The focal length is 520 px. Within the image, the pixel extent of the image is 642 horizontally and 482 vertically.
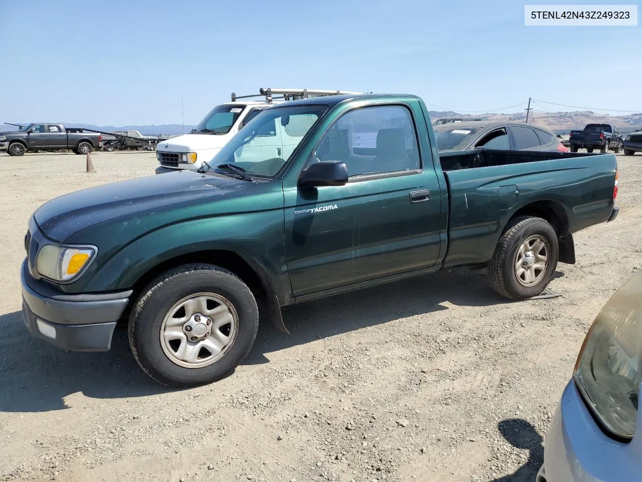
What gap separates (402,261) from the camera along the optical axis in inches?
167

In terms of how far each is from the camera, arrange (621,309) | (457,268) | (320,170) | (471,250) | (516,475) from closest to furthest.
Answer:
(621,309)
(516,475)
(320,170)
(471,250)
(457,268)

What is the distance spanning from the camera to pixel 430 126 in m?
4.41

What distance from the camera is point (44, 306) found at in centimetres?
316

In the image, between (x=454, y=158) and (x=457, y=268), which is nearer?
(x=457, y=268)

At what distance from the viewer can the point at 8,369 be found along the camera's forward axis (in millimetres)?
3711

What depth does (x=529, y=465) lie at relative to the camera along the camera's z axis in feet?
8.85

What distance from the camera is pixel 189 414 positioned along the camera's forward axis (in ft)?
10.5

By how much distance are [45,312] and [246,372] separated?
4.51 ft

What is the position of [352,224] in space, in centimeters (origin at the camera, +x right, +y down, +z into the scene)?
(24, -12, 389)

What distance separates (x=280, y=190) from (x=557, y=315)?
280 centimetres

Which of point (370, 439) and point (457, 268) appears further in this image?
point (457, 268)

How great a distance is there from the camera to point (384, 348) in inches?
160

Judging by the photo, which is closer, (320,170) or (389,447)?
(389,447)

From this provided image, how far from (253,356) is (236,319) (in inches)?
22.0

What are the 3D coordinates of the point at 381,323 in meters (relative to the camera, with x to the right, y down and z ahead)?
(0.53, 0.72, 4.54)

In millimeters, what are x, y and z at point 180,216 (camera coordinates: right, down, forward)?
(-909, -157, 3348)

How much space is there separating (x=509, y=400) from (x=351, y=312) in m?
1.80

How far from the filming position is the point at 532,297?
5055 mm

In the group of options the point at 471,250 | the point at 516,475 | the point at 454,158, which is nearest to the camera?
the point at 516,475

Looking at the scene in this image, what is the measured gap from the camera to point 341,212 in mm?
3838

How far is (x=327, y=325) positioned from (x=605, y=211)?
3.14 m

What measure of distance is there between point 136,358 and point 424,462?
1.87 meters
